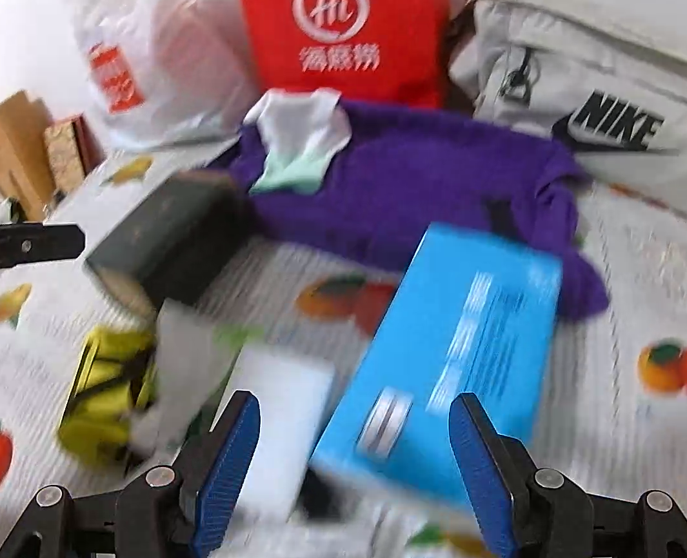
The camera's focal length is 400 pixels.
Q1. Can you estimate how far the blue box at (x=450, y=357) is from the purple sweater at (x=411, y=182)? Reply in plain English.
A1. Between the purple sweater at (x=411, y=182) and the blue box at (x=450, y=357), the distance is 230 millimeters.

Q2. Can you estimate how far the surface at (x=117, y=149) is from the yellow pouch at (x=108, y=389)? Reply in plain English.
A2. Between the yellow pouch at (x=108, y=389) and the surface at (x=117, y=149), the distance is 470 millimeters.

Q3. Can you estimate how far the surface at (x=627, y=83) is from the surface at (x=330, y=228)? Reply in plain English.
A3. Between the surface at (x=330, y=228) and the surface at (x=627, y=83), the distance is 322 millimeters.

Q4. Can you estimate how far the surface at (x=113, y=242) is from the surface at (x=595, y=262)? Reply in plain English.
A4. Between the surface at (x=595, y=262) and the surface at (x=113, y=242), the distance is 382 millimeters.

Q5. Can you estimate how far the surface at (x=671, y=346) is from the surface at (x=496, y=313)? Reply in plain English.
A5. Between the surface at (x=496, y=313) and the surface at (x=671, y=346), the distance is 168 millimeters.

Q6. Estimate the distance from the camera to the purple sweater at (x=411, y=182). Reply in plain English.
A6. The distance from the camera to the purple sweater at (x=411, y=182) is 365 millimeters.

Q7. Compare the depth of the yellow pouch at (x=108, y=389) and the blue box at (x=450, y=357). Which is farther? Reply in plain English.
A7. Of the yellow pouch at (x=108, y=389) and the blue box at (x=450, y=357), the one with the larger depth is the yellow pouch.

